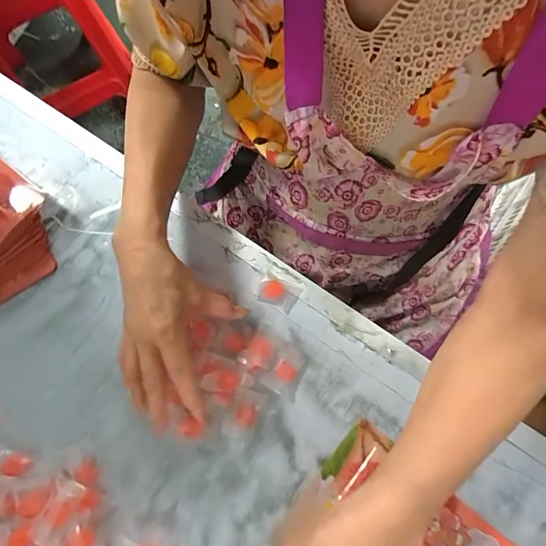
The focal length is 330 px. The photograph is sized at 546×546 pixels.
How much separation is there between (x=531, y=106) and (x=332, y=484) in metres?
0.358

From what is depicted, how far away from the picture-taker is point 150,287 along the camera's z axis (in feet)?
0.955

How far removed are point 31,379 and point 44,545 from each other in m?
0.154

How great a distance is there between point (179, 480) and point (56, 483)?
4.51 inches

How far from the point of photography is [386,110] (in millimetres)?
237

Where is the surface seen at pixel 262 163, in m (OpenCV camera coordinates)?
(-0.013, -0.134, 0.409)

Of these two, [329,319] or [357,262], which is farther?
[357,262]

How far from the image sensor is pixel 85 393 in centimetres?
36.2

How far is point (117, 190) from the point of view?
1.315 ft

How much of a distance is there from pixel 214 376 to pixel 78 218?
248 millimetres

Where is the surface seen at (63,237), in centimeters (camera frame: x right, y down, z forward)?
(-24.2, -4.0, 38.3)

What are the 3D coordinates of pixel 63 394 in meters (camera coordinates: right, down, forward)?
(-0.228, 0.132, 0.361)

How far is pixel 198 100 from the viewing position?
36.6 centimetres

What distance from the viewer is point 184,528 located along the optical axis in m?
0.337

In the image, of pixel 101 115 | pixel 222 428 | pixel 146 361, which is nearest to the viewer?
pixel 146 361

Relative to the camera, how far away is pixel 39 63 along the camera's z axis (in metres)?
1.158

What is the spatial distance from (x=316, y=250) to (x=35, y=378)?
1.148ft

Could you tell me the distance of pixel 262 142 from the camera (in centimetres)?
32.2

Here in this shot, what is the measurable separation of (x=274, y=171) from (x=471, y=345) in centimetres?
26.8

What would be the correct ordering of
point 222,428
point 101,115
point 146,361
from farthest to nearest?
point 101,115, point 222,428, point 146,361

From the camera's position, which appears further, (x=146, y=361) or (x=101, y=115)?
(x=101, y=115)

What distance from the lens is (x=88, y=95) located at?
0.960 m
